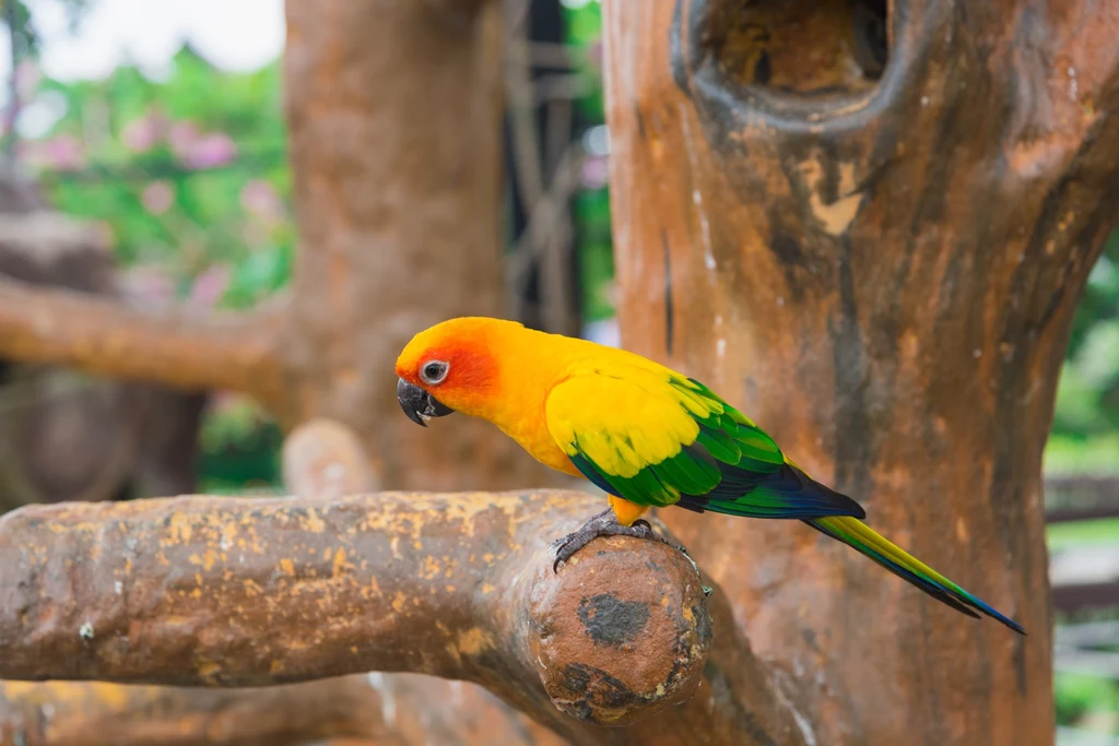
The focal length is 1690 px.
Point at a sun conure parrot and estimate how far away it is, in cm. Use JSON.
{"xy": [634, 437], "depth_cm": 72.2}
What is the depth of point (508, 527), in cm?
77.7
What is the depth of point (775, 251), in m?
0.837
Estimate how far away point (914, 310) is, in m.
0.833
